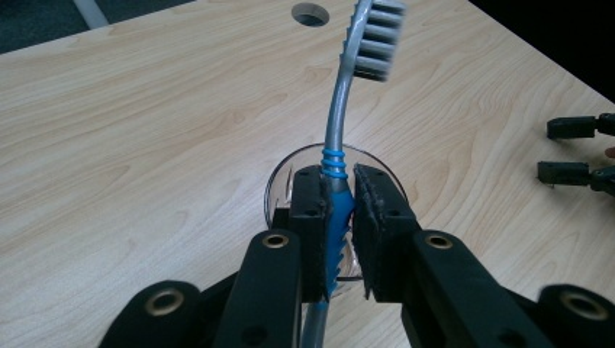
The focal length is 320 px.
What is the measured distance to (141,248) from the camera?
0.231 m

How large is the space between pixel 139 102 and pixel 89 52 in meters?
0.084

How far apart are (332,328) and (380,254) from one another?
0.582 feet

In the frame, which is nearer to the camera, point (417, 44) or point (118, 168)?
point (118, 168)

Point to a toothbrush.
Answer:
(341,154)

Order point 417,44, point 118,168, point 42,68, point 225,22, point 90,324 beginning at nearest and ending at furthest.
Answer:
point 90,324 < point 118,168 < point 42,68 < point 225,22 < point 417,44

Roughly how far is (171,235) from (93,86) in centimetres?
17.2

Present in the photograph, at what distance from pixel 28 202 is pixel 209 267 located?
14.5 centimetres

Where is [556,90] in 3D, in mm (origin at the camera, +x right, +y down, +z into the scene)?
(322, -107, 401)

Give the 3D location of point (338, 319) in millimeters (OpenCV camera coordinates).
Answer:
(24, 107, 228)

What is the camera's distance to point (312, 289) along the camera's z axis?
7.7 centimetres

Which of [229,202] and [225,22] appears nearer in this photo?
[229,202]

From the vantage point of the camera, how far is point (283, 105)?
318 mm

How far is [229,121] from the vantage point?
0.299 meters

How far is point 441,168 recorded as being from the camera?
1.015 ft

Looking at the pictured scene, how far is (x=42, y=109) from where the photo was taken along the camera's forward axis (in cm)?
27.4

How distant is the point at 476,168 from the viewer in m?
0.316

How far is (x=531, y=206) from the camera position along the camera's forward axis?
304mm
